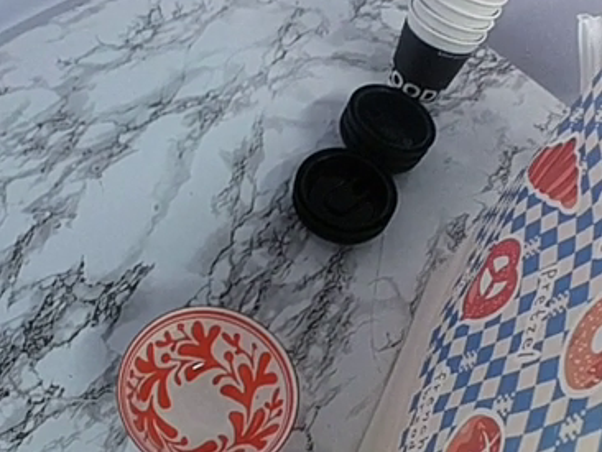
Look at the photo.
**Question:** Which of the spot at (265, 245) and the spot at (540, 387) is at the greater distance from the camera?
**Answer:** The spot at (265, 245).

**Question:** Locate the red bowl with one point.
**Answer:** (206, 393)

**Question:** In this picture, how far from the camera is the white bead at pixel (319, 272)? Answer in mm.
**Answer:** No white bead in this image.

